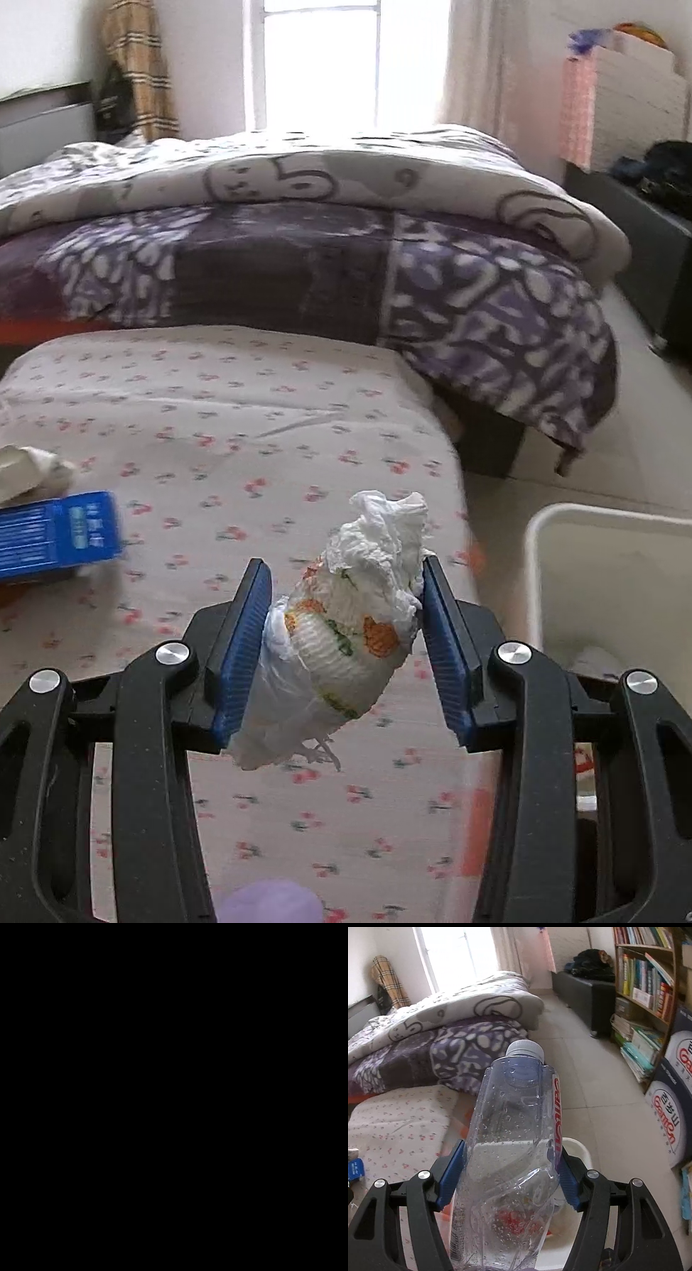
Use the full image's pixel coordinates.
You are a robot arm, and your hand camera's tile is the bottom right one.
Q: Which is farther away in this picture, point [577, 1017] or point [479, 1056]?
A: point [577, 1017]
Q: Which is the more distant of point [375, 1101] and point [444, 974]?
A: point [444, 974]
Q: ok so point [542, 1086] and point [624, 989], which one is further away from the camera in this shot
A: point [624, 989]
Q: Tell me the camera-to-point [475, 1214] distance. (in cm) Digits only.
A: 7.3
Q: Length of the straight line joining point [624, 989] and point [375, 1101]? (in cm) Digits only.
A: 126.9
